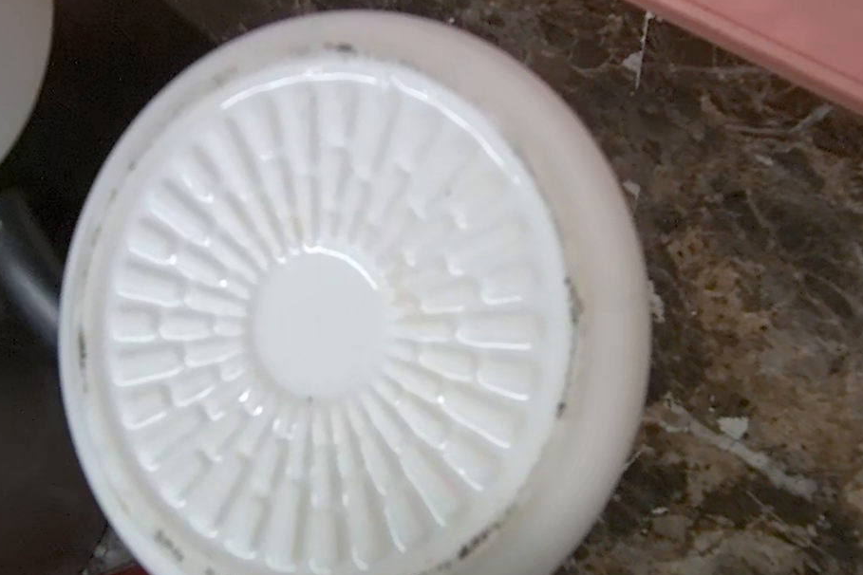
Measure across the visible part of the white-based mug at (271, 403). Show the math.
Actual span: about 8.4 cm
Edges: (61, 376), (629, 449)
Apparent span = sqrt((629 - 61)^2 + (449 - 376)^2) = 573 px
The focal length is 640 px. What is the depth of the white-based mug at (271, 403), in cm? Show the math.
Distance = focal length * actual span / apparent span = 640 * 8.4 / 573 = 9.4 cm
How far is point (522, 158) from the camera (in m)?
0.086
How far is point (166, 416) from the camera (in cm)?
9.3
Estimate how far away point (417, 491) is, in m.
0.086
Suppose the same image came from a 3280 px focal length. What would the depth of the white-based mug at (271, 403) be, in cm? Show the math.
Distance = focal length * actual span / apparent span = 3280 * 8.4 / 573 = 48.1 cm
